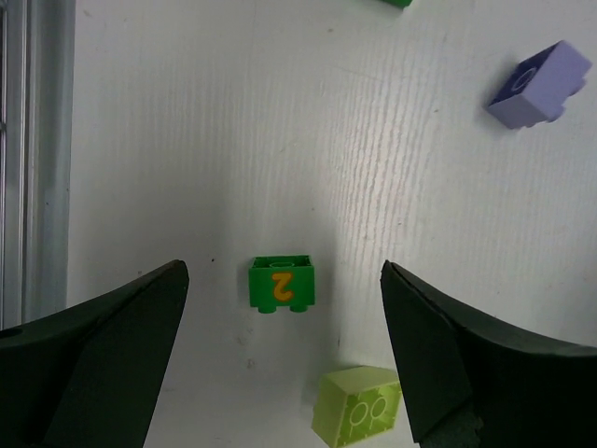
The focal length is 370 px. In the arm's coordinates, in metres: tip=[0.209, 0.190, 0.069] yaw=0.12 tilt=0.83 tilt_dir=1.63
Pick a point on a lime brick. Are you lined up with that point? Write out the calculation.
Lime brick: at (355, 410)
Where the gripper would land if it went straight down: (282, 258)
Error right in the image ≈ 0.039 m
Error up in the image ≈ -0.078 m
Image right, in the arm's axes = (cos(yaw), sin(yaw)) = (cos(0.12), sin(0.12)) = (0.993, 0.120)
Image up, in the arm's axes = (-sin(yaw), cos(yaw)) = (-0.120, 0.993)
Move = error right × image right + error up × image up = 0.039 × (0.993, 0.120) + (-0.078) × (-0.120, 0.993) = (0.048, -0.073) m
New position = tip + move = (0.209, 0.190) + (0.048, -0.073) = (0.257, 0.117) m
Distance to move = √(0.048² + (-0.073)²) = 0.087 m
Lined up (within 0.02 m)? 0.087 ≥ 0.02, so no
